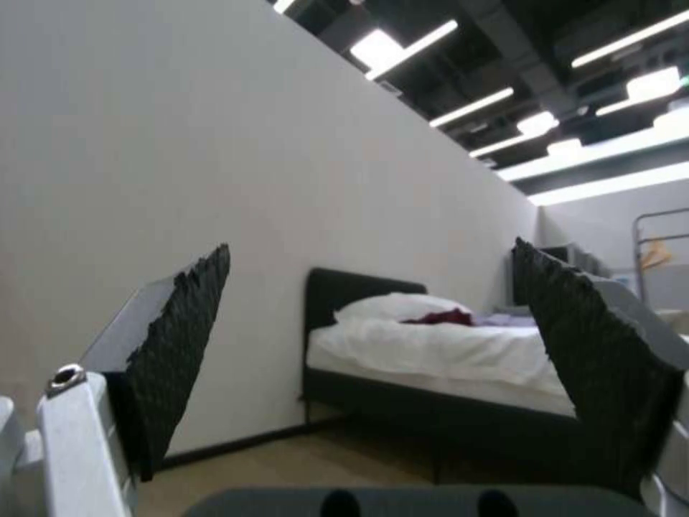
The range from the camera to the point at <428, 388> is 1.553 m.
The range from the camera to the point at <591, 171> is 6.142 m.
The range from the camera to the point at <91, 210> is 1.485 m.
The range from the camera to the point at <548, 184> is 6.656 m.
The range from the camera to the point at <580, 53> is 4.914 m.
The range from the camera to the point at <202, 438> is 1.754 m.
